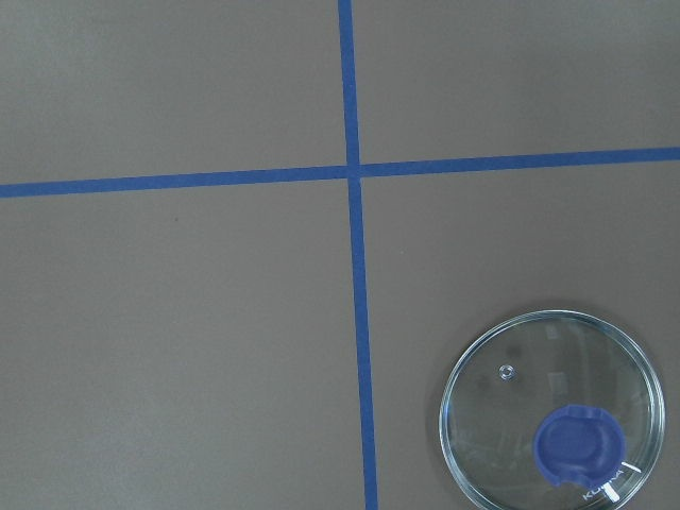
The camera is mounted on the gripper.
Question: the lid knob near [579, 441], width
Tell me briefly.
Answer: 6.1 centimetres wide.

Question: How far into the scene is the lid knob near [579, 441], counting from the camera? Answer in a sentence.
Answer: The camera is 33.5 centimetres from the lid knob near [579, 441].

